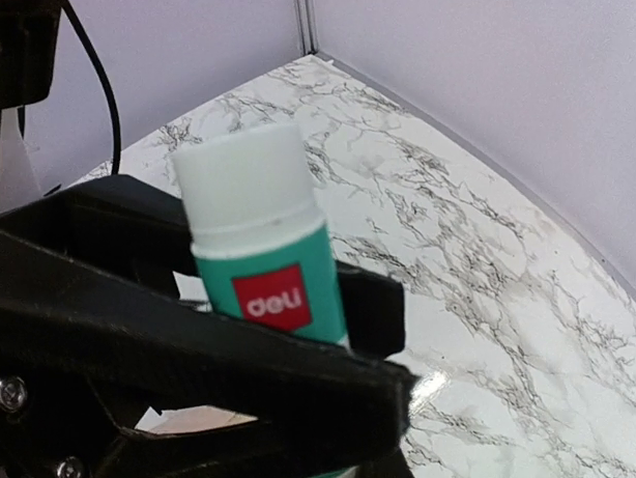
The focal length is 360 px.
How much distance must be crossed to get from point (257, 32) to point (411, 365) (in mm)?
697

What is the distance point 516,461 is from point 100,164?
79.9 cm

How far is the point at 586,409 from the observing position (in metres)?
0.297

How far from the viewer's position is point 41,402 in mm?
44

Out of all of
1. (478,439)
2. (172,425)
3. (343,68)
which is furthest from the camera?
(343,68)

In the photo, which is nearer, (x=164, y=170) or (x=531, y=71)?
(x=531, y=71)

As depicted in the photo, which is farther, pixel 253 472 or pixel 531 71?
pixel 531 71

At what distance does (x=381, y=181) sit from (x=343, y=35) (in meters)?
0.363

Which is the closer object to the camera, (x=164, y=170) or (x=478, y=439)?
(x=478, y=439)

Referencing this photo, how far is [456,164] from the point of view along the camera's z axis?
1.664ft

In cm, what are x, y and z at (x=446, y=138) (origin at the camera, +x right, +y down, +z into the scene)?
(21.0, -16.2, 54.0)

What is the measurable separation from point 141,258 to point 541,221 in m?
0.512

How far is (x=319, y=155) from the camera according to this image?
1.762 feet

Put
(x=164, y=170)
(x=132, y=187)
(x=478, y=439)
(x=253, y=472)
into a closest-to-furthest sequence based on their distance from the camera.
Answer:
(x=253, y=472)
(x=132, y=187)
(x=478, y=439)
(x=164, y=170)

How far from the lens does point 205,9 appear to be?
0.566m

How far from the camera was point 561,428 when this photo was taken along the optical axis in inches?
11.47

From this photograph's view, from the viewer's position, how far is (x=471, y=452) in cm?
29.6

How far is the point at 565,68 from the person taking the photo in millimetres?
328

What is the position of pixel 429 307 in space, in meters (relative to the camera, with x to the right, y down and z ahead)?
(0.127, 0.078, 0.390)

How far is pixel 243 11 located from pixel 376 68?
0.972 ft

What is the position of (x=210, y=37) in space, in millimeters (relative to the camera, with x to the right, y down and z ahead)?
(-211, -402, 615)

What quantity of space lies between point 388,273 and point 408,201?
0.375 feet

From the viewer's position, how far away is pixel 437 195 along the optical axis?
476mm
